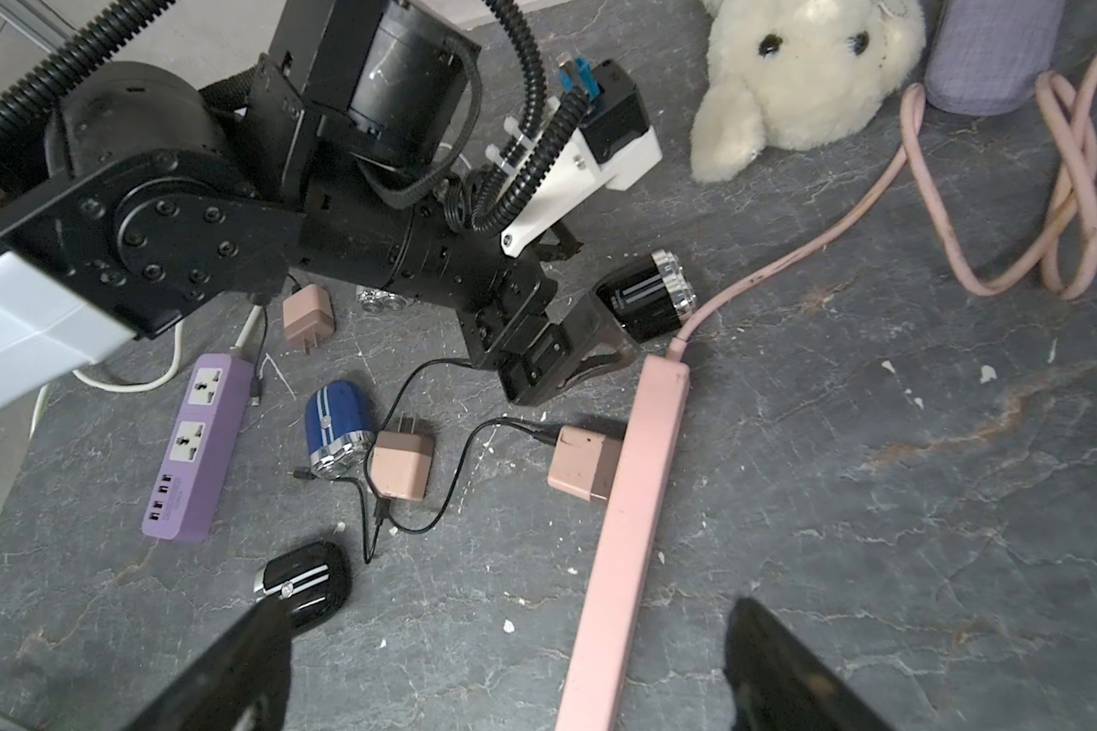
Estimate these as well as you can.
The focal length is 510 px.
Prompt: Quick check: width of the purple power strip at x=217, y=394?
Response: 58 millimeters

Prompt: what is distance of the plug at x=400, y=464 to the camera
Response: 387 millimeters

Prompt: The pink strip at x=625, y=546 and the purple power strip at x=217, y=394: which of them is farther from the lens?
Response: The purple power strip

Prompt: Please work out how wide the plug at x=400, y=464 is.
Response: 46 millimeters

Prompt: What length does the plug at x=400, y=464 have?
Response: 66 millimeters

